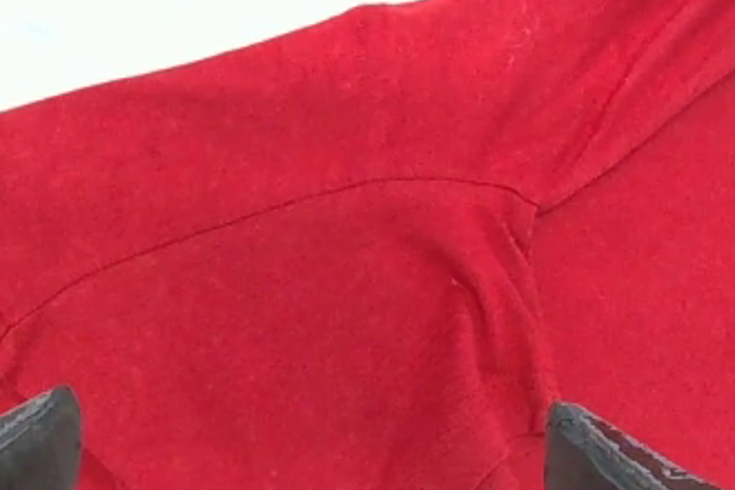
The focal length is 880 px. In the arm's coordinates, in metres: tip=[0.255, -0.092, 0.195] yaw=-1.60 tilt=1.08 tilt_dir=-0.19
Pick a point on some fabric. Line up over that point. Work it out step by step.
Fabric: at (700, 177)
Going straight down, the gripper lands at: (188, 445)
Gap right in the image ~ 0.226 m
Gap up in the image ~ 0.126 m
Image right, in the arm's axes = (cos(yaw), sin(yaw)) = (cos(-1.60), sin(-1.60)) = (-0.029, -1.000)
Image up, in the arm's axes = (-sin(yaw), cos(yaw)) = (1.000, -0.029)
Move = gap right * image right + gap up * image up = 0.226 * (-0.029, -1.000) + 0.126 * (1.000, -0.029) = (0.119, -0.230) m
Target = tip + move = (0.255, -0.092) + (0.119, -0.230) = (0.374, -0.322) m
Length of the move = sqrt(0.119**2 + (-0.230)**2) = 0.259 m
Lined up already (within 0.02 m)? 0.259 >= 0.02, so no
